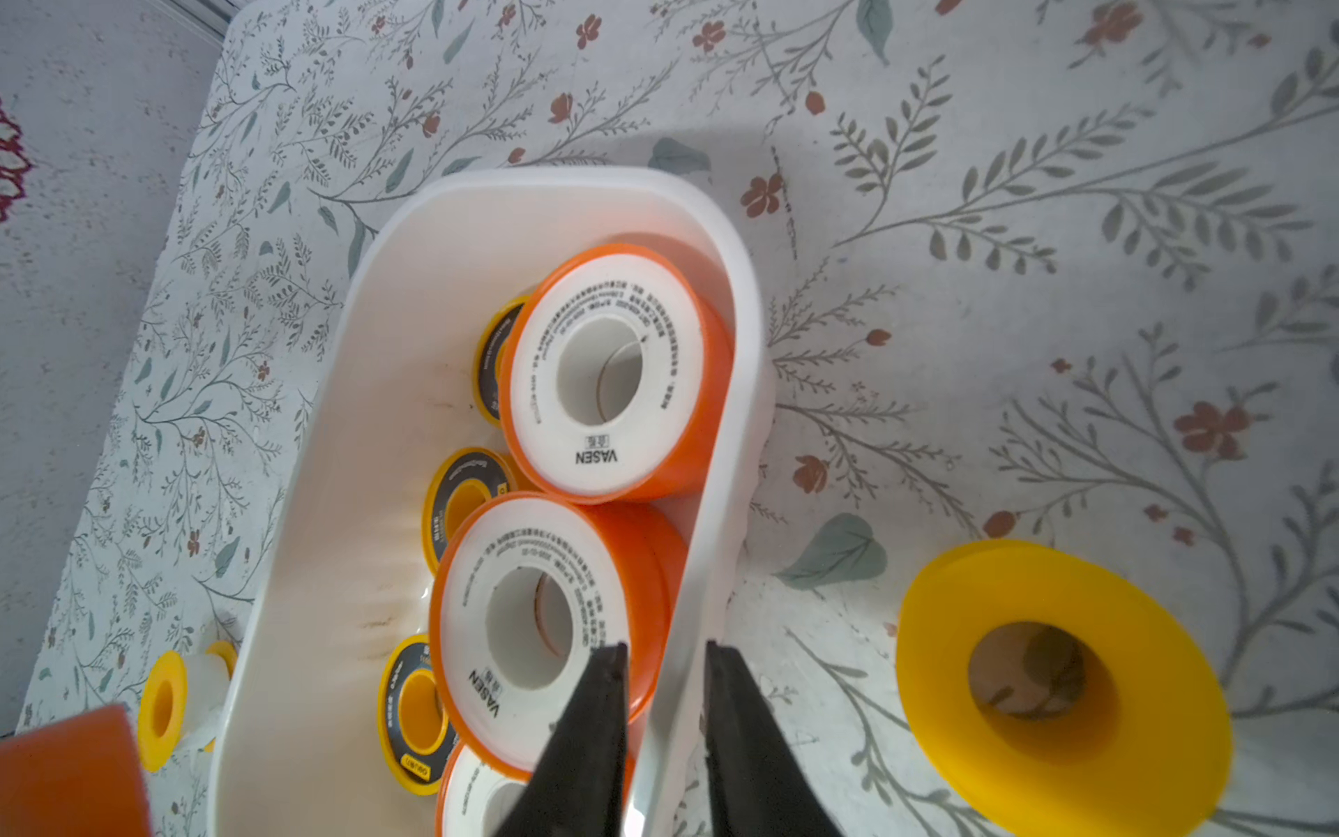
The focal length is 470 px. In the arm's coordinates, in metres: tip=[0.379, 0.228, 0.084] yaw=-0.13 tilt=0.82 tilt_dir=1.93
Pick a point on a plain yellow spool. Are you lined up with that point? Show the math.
Plain yellow spool: pixel (1058, 682)
Going straight down, the gripper lands at: (673, 672)
Offset right in the image ≈ 0.078 m
Offset up in the image ≈ -0.008 m
Image right, in the arm's axes = (cos(yaw), sin(yaw)) = (cos(-0.13), sin(-0.13)) = (0.992, -0.130)
Image up, in the arm's axes = (-sin(yaw), cos(yaw)) = (0.130, 0.992)
Move = offset right * image right + offset up * image up = 0.078 * (0.992, -0.130) + (-0.008) * (0.130, 0.992) = (0.076, -0.018) m
Goal = tip + move = (0.379, 0.228) + (0.076, -0.018) = (0.455, 0.210) m
Distance to move = sqrt(0.076^2 + (-0.018)^2) = 0.078 m
Lined up (within 0.02 m)? 0.078 >= 0.02, so no
